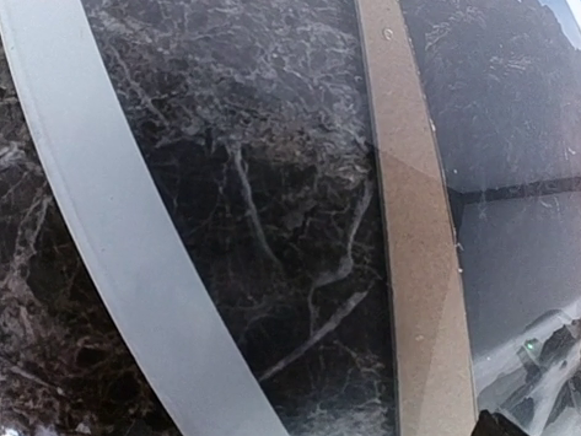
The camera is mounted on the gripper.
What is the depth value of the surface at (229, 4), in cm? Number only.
11.7
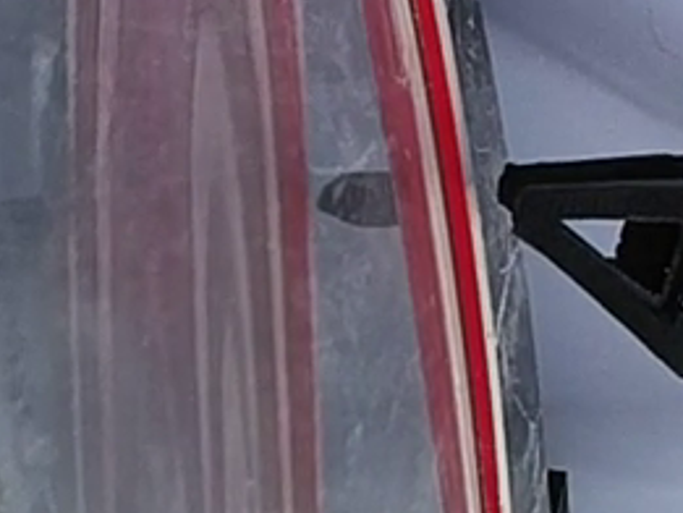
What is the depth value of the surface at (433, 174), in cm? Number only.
32.1
